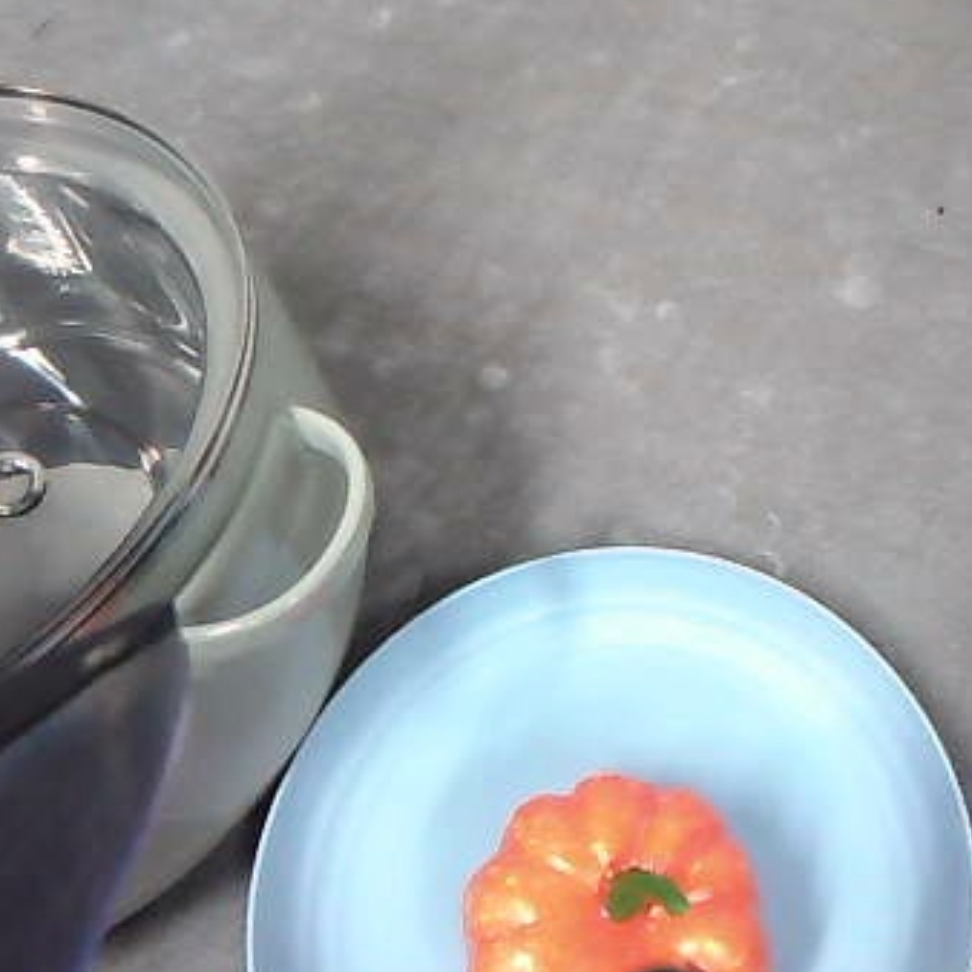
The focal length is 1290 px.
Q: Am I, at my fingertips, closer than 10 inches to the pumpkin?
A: yes
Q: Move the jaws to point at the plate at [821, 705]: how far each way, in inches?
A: 2.1 inches right; 6.4 inches down
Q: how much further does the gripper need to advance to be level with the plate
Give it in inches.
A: 8.6 inches
